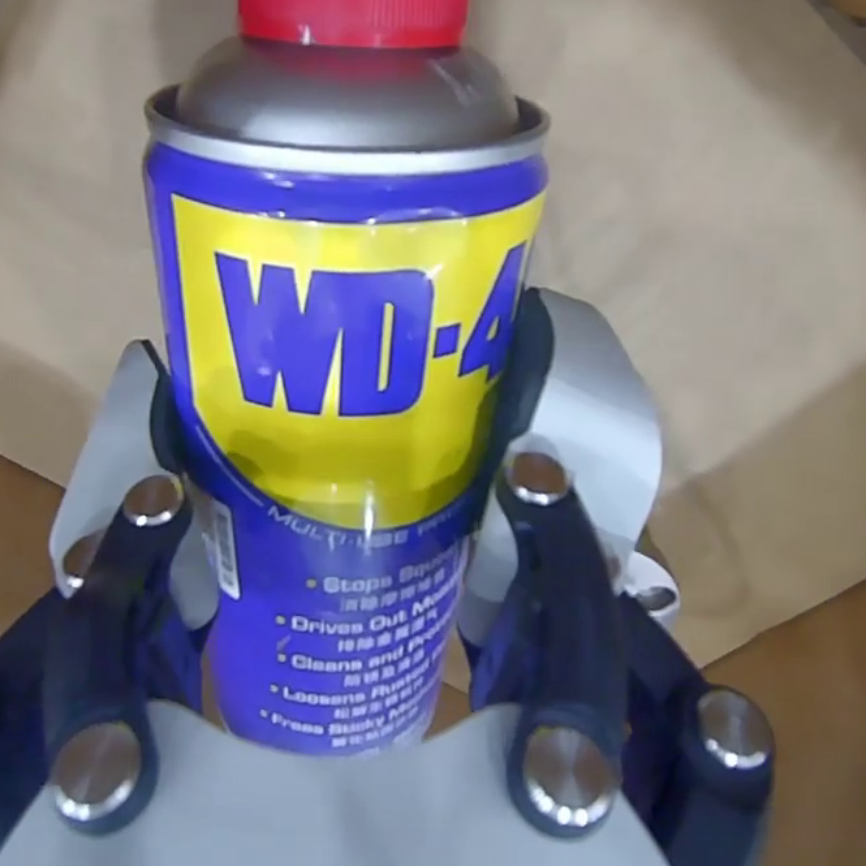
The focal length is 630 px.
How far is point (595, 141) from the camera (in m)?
0.130
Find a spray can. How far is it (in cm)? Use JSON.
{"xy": [347, 175], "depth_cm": 7.4}
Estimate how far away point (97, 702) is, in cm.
6.5
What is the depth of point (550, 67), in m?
0.124
